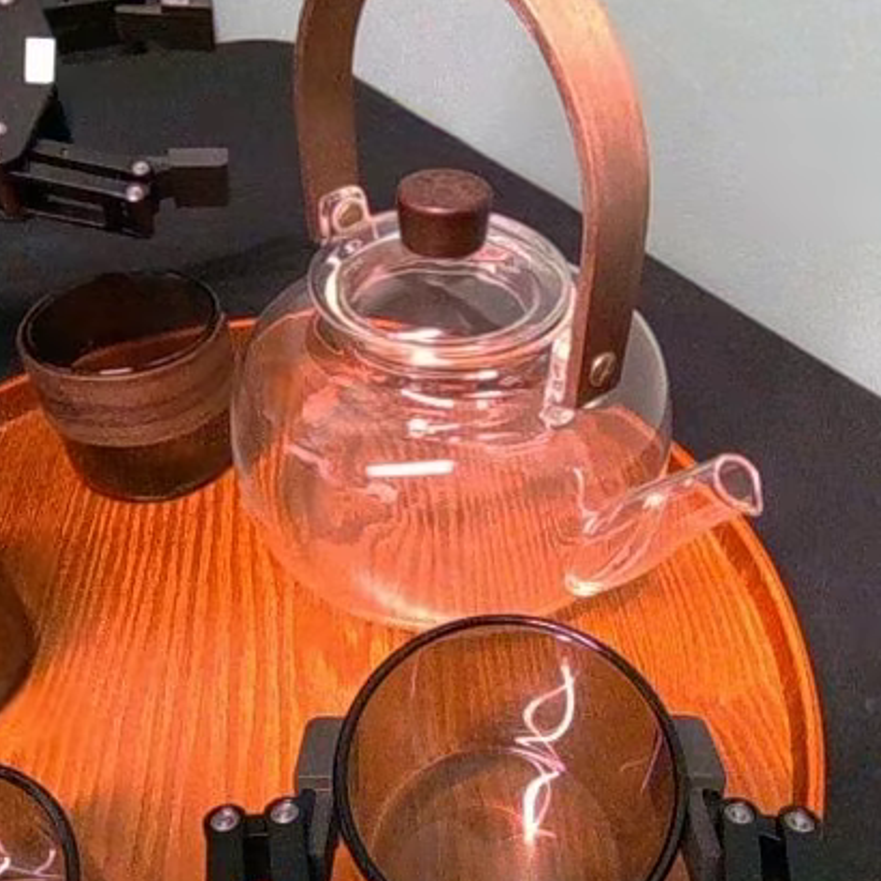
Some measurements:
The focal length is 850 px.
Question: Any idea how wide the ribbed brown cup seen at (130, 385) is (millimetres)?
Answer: about 68 millimetres

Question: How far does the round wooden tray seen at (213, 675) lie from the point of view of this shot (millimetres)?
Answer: about 260 millimetres

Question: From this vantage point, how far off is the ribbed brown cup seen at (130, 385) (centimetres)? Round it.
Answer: about 28 centimetres

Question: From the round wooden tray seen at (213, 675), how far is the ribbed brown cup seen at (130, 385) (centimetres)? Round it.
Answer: about 10 centimetres

